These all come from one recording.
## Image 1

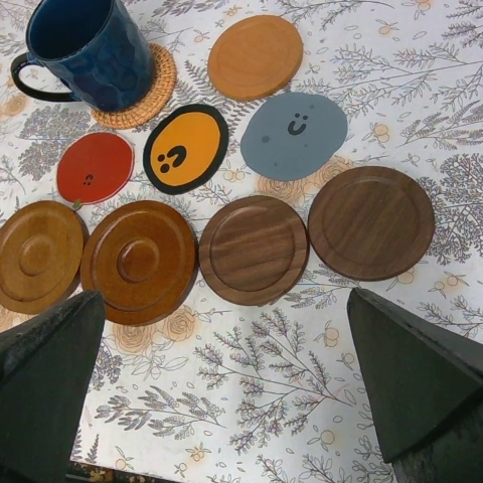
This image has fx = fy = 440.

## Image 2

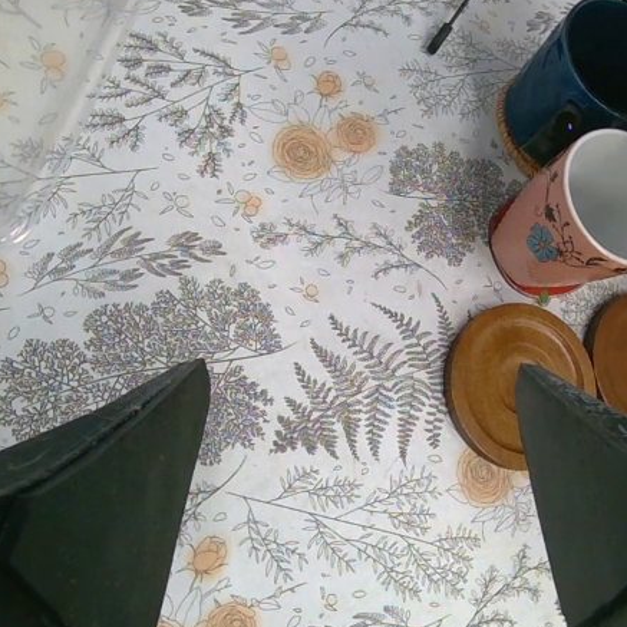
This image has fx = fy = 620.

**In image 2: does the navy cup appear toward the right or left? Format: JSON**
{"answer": "right"}

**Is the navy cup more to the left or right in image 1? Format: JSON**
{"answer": "left"}

